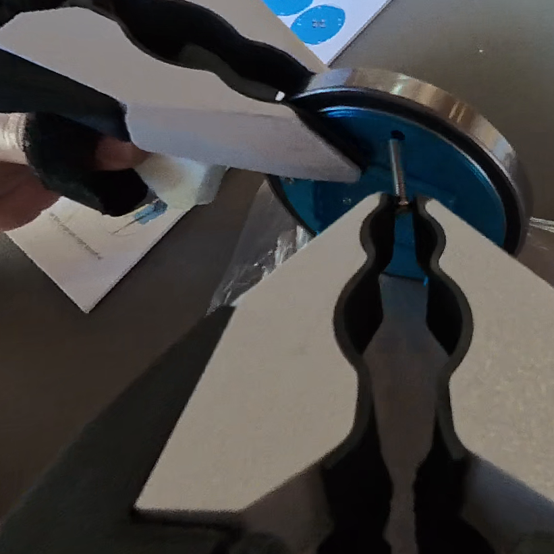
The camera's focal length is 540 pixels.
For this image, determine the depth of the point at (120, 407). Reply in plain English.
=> Somewhere near 8.5 centimetres.
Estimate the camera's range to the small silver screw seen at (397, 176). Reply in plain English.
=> 15.1 centimetres.
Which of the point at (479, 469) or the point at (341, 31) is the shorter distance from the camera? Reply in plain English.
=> That would be the point at (479, 469).
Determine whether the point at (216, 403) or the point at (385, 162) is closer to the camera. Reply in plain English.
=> That would be the point at (216, 403).
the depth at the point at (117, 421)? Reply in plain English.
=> The point at (117, 421) sits about 8.3 centimetres away.
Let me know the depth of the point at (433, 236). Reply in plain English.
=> Around 11.4 centimetres.
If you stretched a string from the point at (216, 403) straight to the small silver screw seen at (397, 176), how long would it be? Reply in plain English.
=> Approximately 9.3 centimetres.
